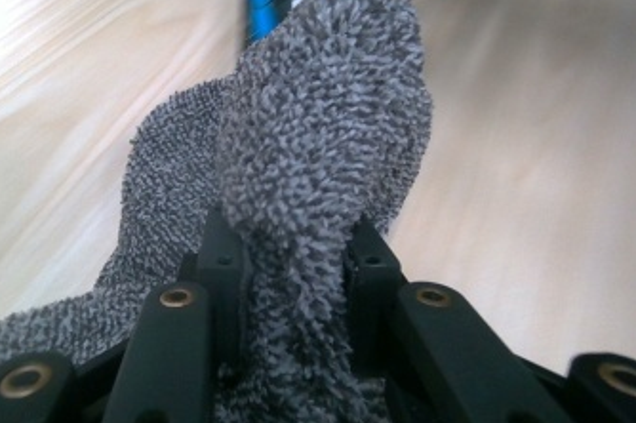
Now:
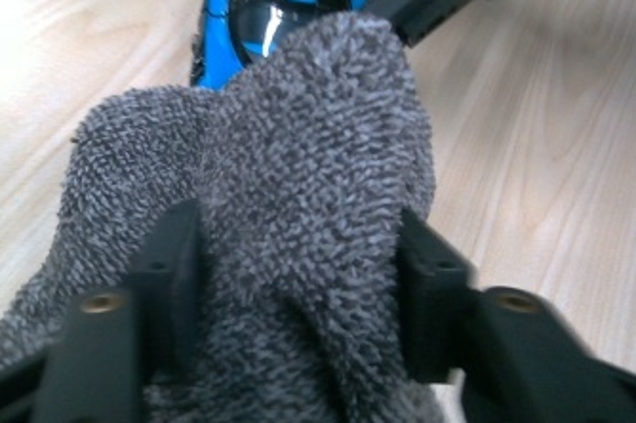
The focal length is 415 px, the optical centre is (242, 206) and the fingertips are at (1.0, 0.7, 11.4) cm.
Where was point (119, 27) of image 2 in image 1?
[173, 18]
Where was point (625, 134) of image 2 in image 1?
[597, 101]
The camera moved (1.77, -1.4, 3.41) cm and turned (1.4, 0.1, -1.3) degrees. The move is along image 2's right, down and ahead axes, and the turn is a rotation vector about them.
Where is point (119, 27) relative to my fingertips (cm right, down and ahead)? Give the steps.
Match in image 1: (173, 18)
Lens distortion: small
Corrected for the turn = (173, 18) rotated by (-1.4, -0.1, 1.3) degrees = (177, 29)
Parallax in x = 177 - 119 = 58 px
Pixels from centre = 177 - 242 = -65 px
Depth = (focal length × move right - pixels from centre × move ahead) / parallax = (415 × 1.77 - (-65) × 3.41) / 58 = (734.55 - (-221.65)) / 58 = 956.2 / 58 = 16.5 cm
Right of the camera = (x - centre x) × depth / focal length = (119 - 242) × 16.5 / 415 = -4.9 cm
Down from the camera = (y - centre y) × depth / focal length = (27 - 206) × 16.5 / 415 = -7.1 cm
Offset = (right, down, depth) - fingertips = (-4.9, -7.1, 16.5) - (1.0, 0.7, 11.4) = (-5.9, -7.8, 5.1) cm
Would the fingertips close on that exact spot? no
